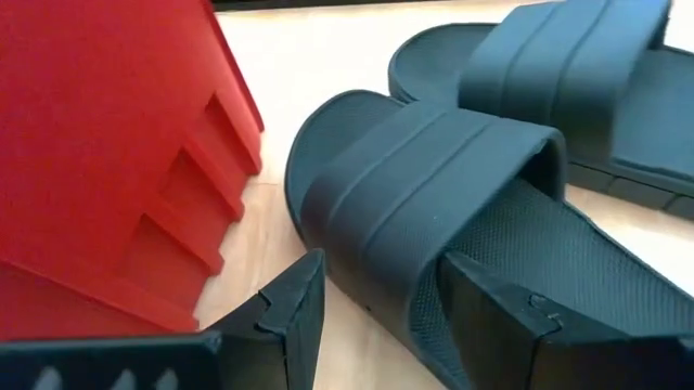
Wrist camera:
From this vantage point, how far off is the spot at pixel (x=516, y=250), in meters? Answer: 0.141 meters from the camera.
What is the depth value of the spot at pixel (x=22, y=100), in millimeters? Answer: I'd estimate 85 millimeters.
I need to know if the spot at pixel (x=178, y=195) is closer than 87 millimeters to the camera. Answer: No
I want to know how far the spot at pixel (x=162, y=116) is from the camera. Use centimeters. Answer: That's 13.4 centimeters.
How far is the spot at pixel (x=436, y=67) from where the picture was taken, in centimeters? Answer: 22.0 centimeters.
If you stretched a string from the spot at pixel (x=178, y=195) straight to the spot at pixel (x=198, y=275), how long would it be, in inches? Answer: Best guess: 1.7 inches.
